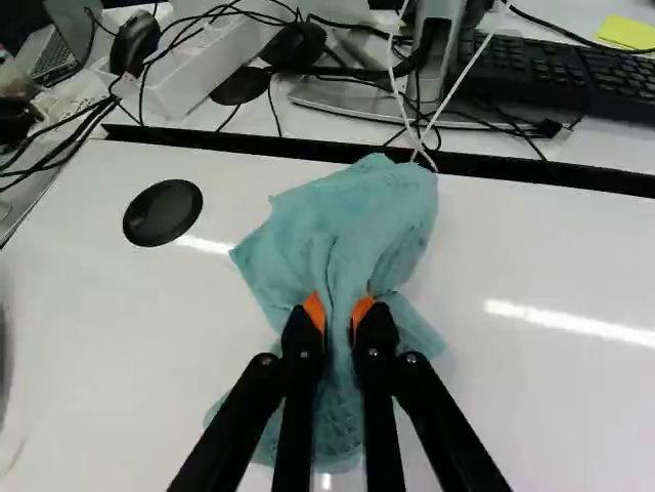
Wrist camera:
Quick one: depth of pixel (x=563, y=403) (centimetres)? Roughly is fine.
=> That's 16 cm.
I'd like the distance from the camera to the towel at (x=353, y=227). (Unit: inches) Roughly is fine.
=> It's about 6 in away.
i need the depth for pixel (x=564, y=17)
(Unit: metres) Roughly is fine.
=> It's about 0.36 m away.
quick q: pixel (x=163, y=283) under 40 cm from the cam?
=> Yep
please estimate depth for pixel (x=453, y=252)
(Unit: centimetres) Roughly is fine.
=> Close to 22 cm.
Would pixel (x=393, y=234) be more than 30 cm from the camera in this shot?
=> Nope
